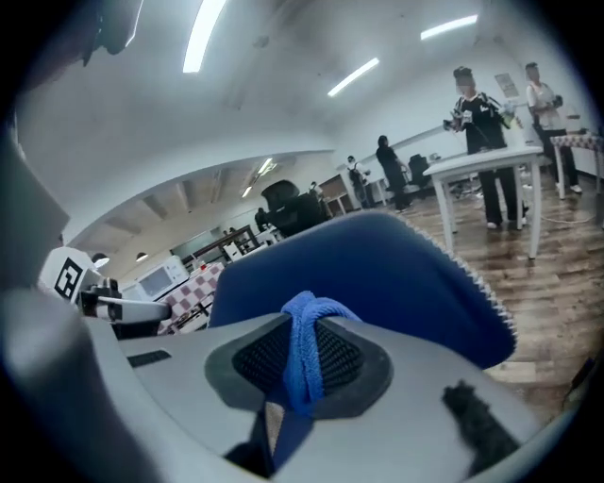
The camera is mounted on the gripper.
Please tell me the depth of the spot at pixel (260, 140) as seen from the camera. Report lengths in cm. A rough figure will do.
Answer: Approximately 242 centimeters.
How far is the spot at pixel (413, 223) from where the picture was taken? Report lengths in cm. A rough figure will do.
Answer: It's roughly 185 centimeters from the lens.
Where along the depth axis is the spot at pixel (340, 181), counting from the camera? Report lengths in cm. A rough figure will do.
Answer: Looks like 436 centimeters.
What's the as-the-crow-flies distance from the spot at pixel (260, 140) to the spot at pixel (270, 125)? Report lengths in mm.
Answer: Around 557 millimeters.
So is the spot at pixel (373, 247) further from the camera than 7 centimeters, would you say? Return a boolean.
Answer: true
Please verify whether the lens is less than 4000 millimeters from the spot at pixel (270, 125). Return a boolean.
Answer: true
